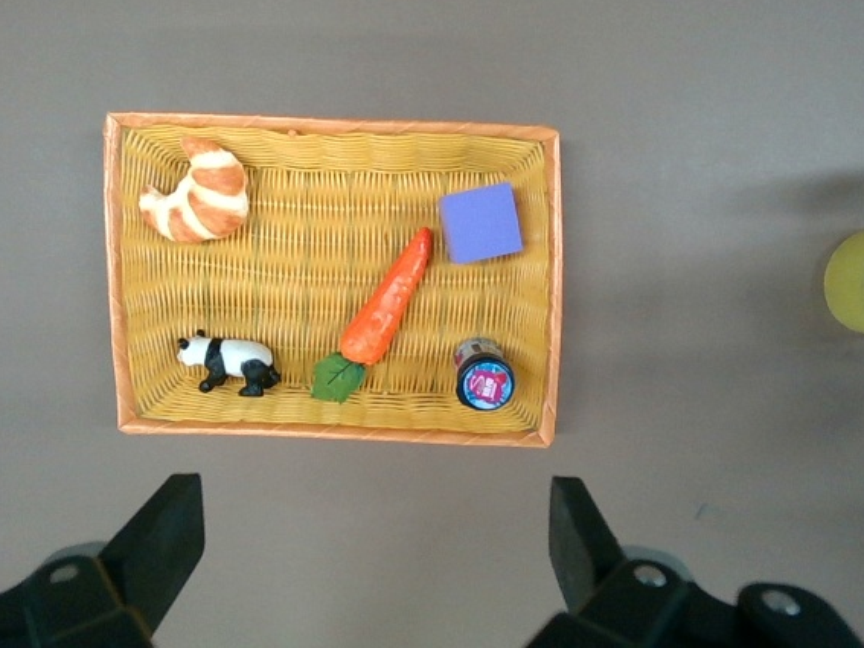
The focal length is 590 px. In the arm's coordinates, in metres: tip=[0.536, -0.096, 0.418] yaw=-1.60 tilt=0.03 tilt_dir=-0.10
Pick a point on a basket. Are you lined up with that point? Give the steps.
Basket: pixel (342, 191)
Spot straight below the gripper: (402, 329)
Error right in the picture ≈ -0.055 m
Error up in the picture ≈ 0.135 m
Picture right, in the arm's axes = (cos(yaw), sin(yaw)) = (cos(-1.60), sin(-1.60)) = (-0.029, -1.000)
Picture up, in the arm's axes = (-sin(yaw), cos(yaw)) = (1.000, -0.029)
Move = error right × picture right + error up × picture up = -0.055 × (-0.029, -1.000) + 0.135 × (1.000, -0.029) = (0.137, 0.051) m
Target = tip + move = (0.536, -0.096) + (0.137, 0.051) = (0.673, -0.045) m
Length of the move = √(0.137² + 0.051²) = 0.146 m
Lined up (within 0.02 m)? 0.146 ≥ 0.02, so no
